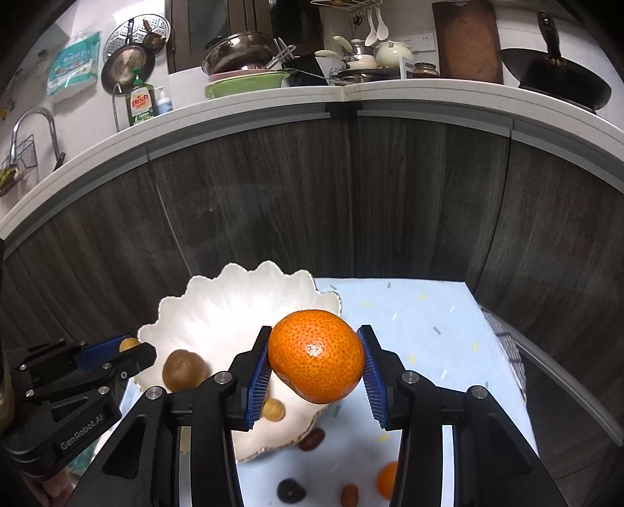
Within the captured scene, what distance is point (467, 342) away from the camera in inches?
10.83

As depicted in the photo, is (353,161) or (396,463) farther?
(353,161)

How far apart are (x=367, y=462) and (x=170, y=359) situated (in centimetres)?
25.4

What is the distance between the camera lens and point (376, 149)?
1.511 feet

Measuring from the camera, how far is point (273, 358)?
9.1cm

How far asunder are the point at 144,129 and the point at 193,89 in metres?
0.57

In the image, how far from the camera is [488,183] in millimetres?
283

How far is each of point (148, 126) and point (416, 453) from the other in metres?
0.48

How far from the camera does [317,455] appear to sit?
7.78 inches

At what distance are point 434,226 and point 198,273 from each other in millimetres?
501

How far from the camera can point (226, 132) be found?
37.9 cm

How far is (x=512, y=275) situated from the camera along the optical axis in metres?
0.30

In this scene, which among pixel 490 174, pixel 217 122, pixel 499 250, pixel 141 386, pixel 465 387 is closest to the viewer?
pixel 141 386

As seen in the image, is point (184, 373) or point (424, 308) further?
point (424, 308)

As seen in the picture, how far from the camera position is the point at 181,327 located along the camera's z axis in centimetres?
31.4

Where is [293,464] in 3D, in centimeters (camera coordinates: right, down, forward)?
(-2.2, 20.6, 19.0)

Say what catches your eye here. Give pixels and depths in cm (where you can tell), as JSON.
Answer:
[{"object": "light blue cloth", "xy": [421, 324], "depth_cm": 32.0}, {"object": "dark cherry", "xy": [291, 490]}]

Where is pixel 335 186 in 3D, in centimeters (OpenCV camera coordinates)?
(5.2, -20.6, 57.5)
